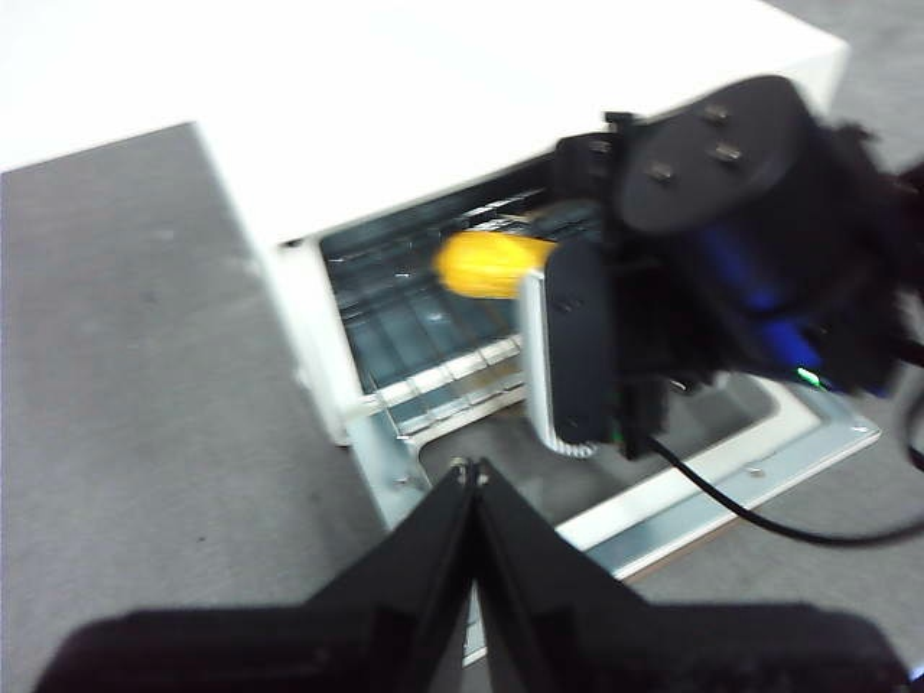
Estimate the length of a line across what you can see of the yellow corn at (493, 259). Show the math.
Real size ≈ 4.1 cm
Edge pixels: (492, 297), (495, 231)
Size in the image = √((495 − 492)² + (297 − 231)²) = 66 px
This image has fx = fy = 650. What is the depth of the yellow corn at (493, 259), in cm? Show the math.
Distance from the camera = focal length × real size ÷ size in the image = 650 × 4.1 ÷ 66 = 40.4 cm
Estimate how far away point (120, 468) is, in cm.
45.3
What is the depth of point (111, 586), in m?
0.40
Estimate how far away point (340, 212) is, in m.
0.30
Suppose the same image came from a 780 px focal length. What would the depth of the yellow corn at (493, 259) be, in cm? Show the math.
Distance from the camera = focal length × real size ÷ size in the image = 780 × 4.1 ÷ 66 = 48.5 cm
